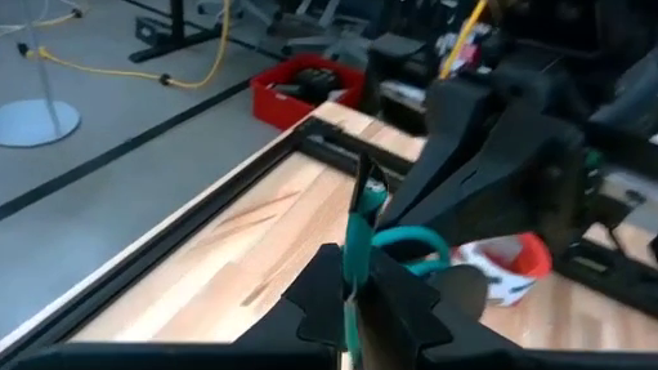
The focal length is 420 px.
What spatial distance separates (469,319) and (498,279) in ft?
1.375

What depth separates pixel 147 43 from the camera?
274.7 cm

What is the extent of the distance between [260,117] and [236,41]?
1110 mm

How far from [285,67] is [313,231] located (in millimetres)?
2019

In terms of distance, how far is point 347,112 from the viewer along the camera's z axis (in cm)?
75.6

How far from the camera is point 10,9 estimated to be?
275.5 centimetres

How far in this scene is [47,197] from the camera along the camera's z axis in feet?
4.977

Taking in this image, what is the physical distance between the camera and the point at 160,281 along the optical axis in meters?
0.409

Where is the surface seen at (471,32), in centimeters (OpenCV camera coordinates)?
(27.9, -29.8, 84.2)

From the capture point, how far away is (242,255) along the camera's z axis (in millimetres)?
456

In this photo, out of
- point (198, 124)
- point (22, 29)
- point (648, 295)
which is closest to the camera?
point (648, 295)

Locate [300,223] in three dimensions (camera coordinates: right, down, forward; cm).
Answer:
(-3.6, 4.8, 51.5)

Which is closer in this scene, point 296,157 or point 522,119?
point 522,119

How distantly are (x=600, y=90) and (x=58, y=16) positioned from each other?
356.6 cm

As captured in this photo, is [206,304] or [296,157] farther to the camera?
[296,157]

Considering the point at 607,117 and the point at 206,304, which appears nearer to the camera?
the point at 607,117

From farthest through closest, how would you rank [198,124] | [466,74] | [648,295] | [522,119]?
1. [198,124]
2. [648,295]
3. [466,74]
4. [522,119]

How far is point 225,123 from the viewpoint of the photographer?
2.151 meters

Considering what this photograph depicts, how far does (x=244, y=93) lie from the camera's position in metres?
2.440

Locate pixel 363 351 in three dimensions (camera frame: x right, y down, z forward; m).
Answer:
(0.007, 0.035, 0.088)

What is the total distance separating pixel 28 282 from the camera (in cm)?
123.1

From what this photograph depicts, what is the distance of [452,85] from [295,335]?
6.02 inches

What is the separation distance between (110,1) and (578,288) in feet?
12.354
